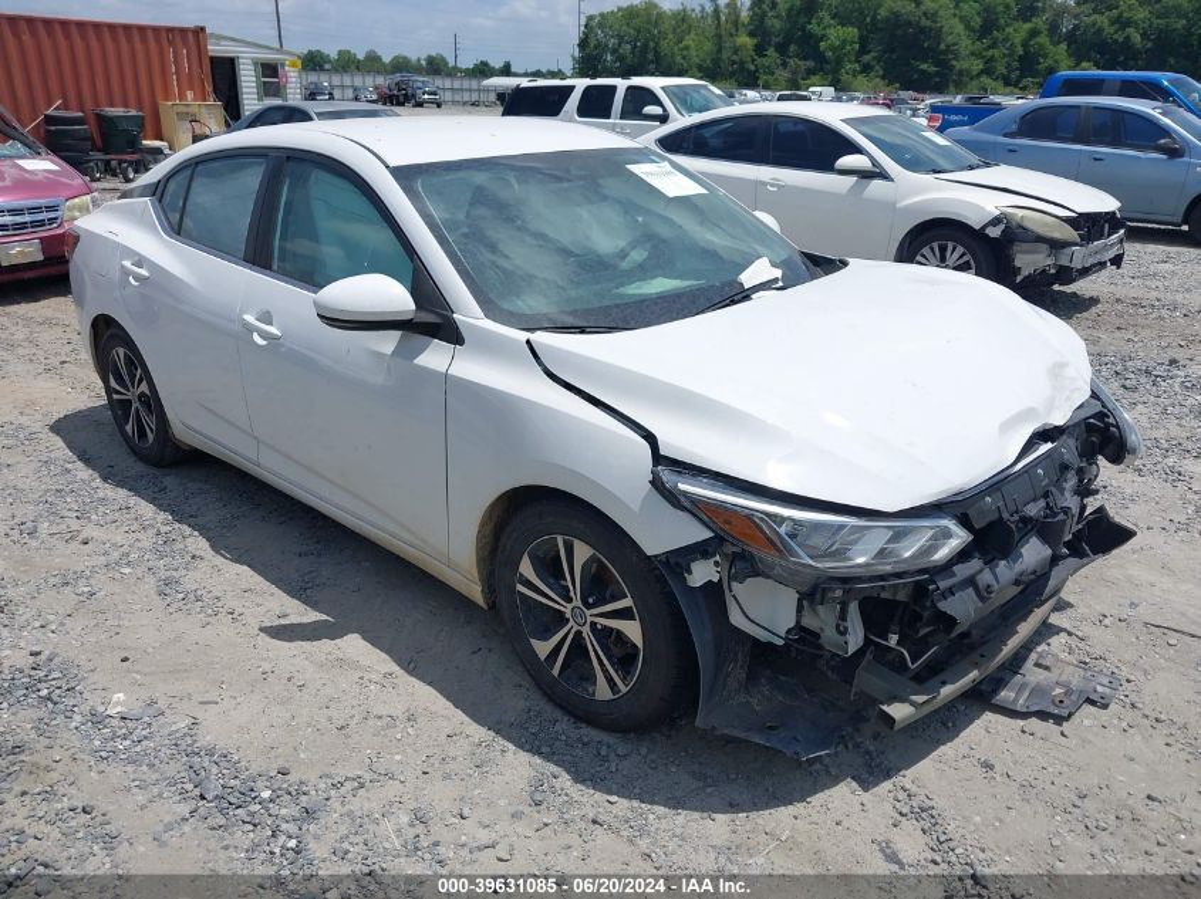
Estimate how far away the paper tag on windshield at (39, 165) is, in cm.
922.7
